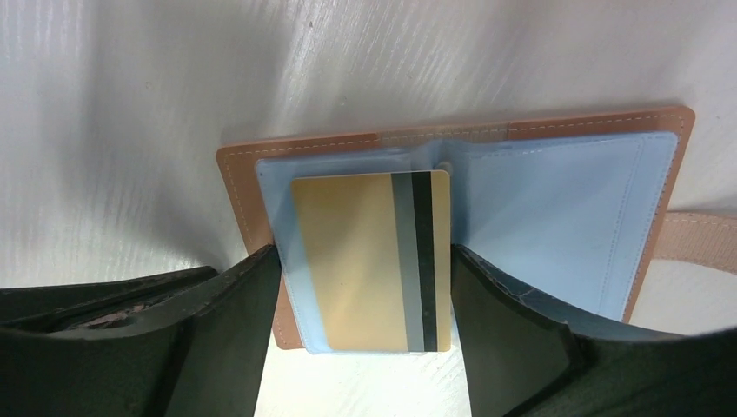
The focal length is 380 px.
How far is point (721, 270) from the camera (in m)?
0.151
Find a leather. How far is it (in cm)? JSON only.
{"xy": [668, 119], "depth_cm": 12.1}
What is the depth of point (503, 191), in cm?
13.5
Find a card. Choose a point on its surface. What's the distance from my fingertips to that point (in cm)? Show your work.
Where the fingertips would meet: at (362, 252), depth ≈ 15.0 cm
Card: at (372, 216), depth ≈ 13.5 cm
Ahead = object depth − fingertip depth = 13.5 − 15.0 = -1.5 cm
Right of the fingertips ≈ 0.4 cm
Down from the fingertips ≈ -1.4 cm
Straight-line distance = √(ahead² + right² + down²) = √((-1.5)² + 0.4² + (-1.4)²) = 2.1 cm
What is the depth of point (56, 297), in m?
0.109
